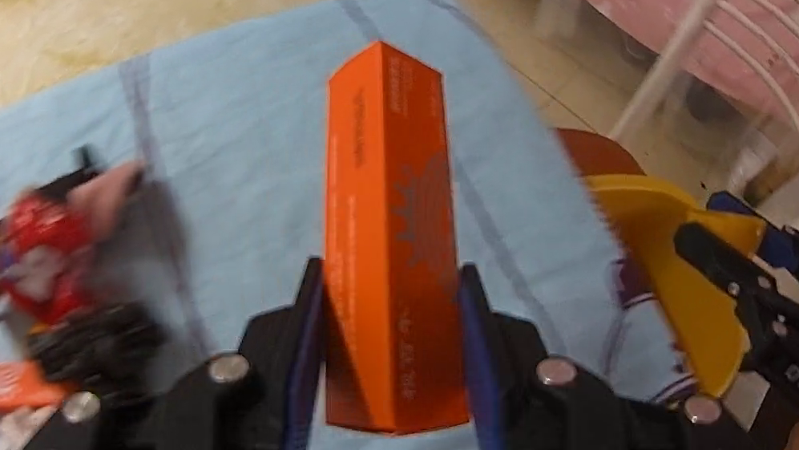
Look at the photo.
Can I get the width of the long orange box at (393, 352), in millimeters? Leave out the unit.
28

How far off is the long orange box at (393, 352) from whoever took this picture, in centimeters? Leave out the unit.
9.1

